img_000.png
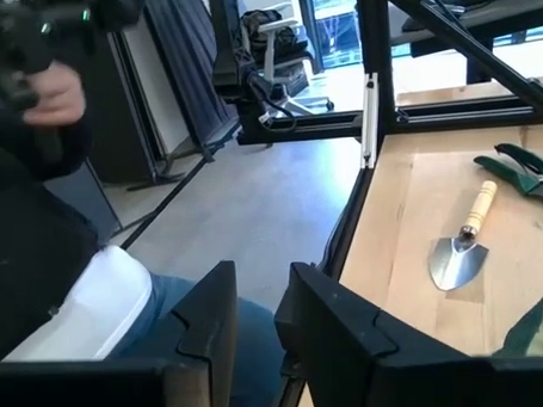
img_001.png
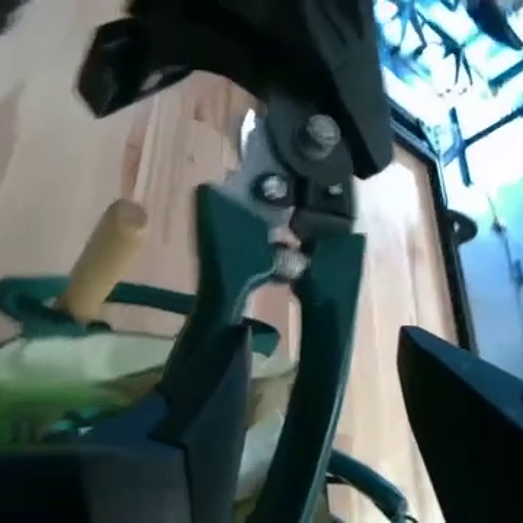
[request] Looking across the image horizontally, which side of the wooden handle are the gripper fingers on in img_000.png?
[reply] left
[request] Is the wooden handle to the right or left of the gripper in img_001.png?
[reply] left
